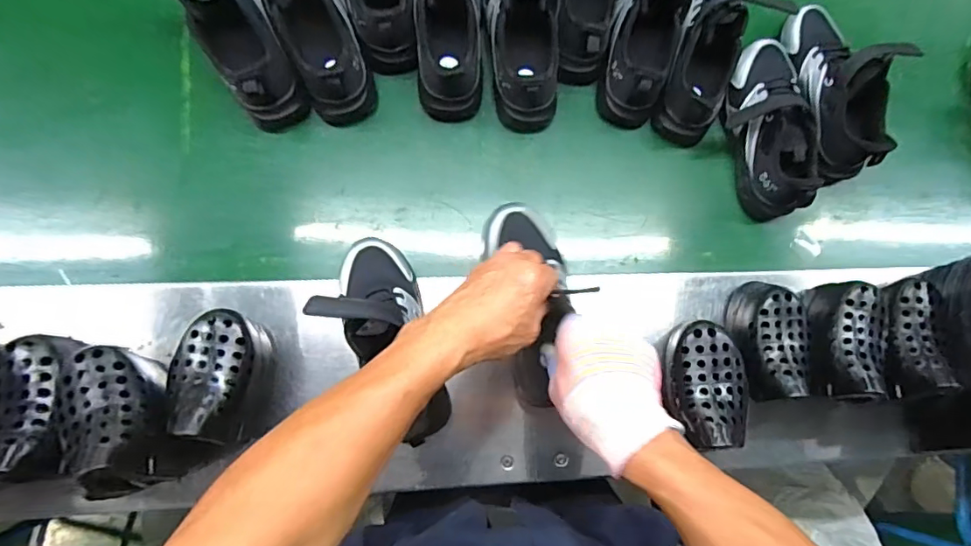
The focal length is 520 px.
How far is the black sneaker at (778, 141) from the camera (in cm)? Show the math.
Edge pixels: (752, 42), (788, 214)
Actual size across the view ≈ 21.2 cm
Size in the image = √((788 − 752)² + (214 − 42)²) = 176 px
Depth = focal length × actual size ÷ size in the image = 520 × 21.2 ÷ 176 = 62.6 cm
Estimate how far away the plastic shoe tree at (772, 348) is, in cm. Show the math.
Edge pixels: (766, 282), (766, 400)
Actual size across the view ≈ 13.0 cm
Size in the image = 400 − 282 = 118 px
Depth = focal length × actual size ÷ size in the image = 520 × 13.0 ÷ 118 = 57.3 cm
